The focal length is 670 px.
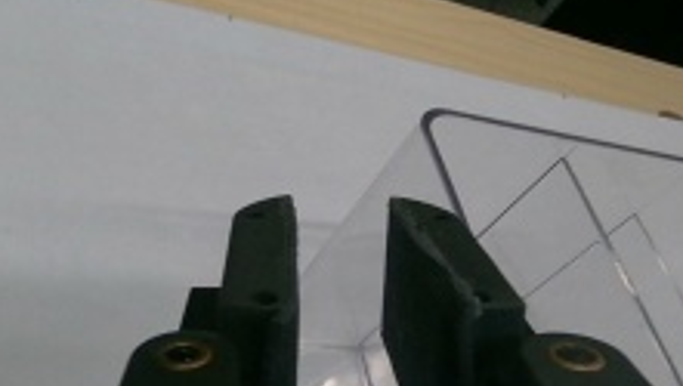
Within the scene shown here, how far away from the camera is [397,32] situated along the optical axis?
1.286ft

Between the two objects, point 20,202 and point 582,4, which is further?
point 582,4

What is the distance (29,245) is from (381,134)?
157 millimetres

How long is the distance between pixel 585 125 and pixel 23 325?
312 mm

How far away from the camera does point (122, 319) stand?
0.187 meters

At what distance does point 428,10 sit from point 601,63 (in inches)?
5.88

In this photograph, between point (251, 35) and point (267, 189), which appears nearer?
point (267, 189)

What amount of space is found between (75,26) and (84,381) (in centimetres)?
14.2

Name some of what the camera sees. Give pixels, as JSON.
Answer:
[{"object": "clear box", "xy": [601, 285]}]

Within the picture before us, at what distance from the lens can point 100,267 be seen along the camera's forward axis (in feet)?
0.639

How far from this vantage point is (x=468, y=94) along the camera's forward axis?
1.141ft

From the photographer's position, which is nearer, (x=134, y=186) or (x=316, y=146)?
(x=134, y=186)

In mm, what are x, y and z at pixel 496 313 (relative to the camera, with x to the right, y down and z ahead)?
(18, 14, 79)

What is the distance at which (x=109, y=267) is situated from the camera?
196mm

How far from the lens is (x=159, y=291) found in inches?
7.81

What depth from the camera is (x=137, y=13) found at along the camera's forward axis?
0.272 meters

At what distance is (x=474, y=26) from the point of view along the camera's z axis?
0.439 metres

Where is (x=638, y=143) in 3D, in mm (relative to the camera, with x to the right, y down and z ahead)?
(168, -27, 398)
